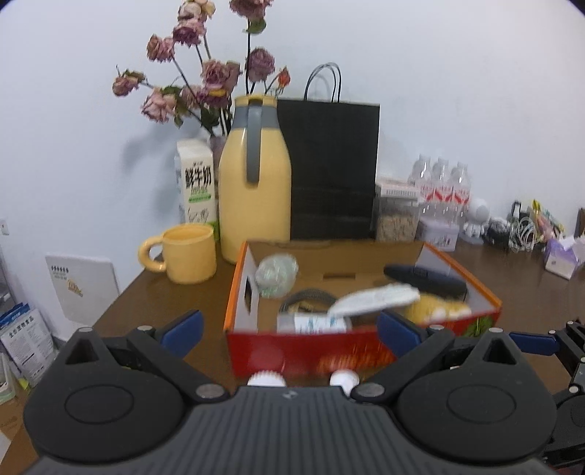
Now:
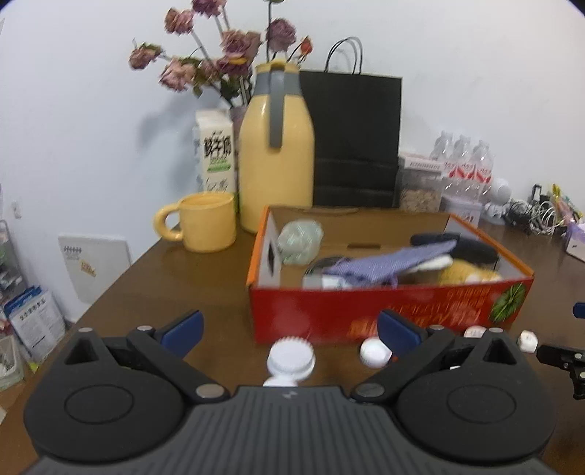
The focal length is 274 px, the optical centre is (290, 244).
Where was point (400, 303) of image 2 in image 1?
[364, 342]
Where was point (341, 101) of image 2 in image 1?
[319, 130]
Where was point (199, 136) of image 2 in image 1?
[181, 166]
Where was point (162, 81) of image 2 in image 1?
[144, 112]
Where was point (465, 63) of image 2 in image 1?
[445, 85]
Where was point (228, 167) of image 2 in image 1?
[208, 197]
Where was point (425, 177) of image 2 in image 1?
[401, 204]
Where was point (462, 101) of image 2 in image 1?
[441, 123]
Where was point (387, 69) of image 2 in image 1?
[365, 96]
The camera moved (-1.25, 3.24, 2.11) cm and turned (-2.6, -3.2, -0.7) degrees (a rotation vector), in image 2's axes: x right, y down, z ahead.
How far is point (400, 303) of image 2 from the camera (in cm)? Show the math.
In image 1: (364, 342)
Lens distortion: too large to triangulate
Depth ~ 22.3 cm
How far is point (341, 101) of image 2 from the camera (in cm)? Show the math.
In image 1: (319, 130)
Lens distortion: too large to triangulate
Depth ~ 52.1 cm
